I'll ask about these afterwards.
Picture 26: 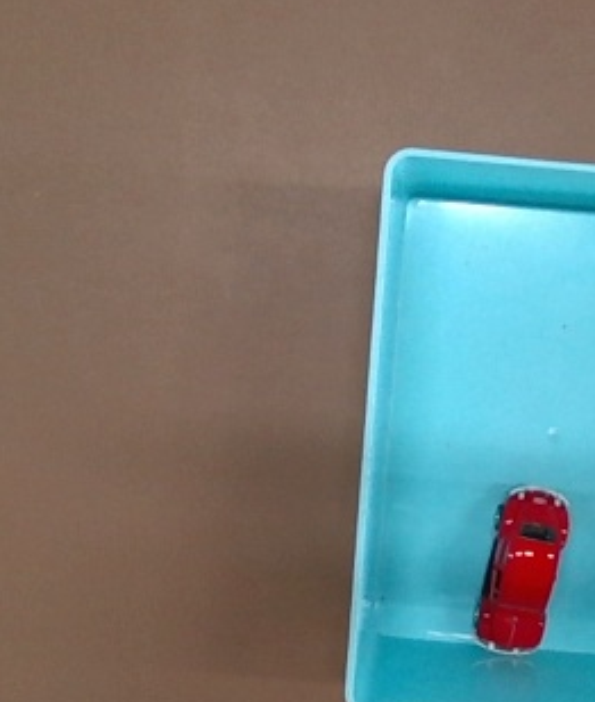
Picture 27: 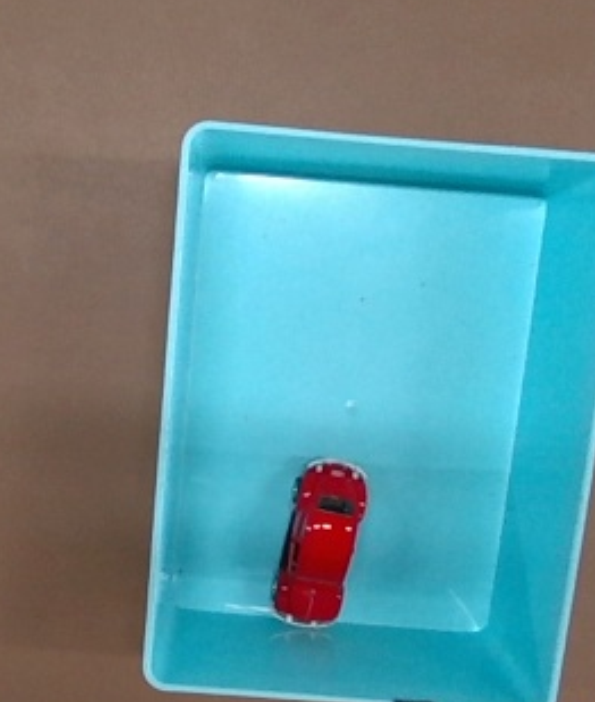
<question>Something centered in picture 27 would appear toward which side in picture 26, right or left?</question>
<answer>right</answer>
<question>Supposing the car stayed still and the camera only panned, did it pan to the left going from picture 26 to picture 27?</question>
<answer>no</answer>
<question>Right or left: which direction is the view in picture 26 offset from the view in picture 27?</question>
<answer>left</answer>
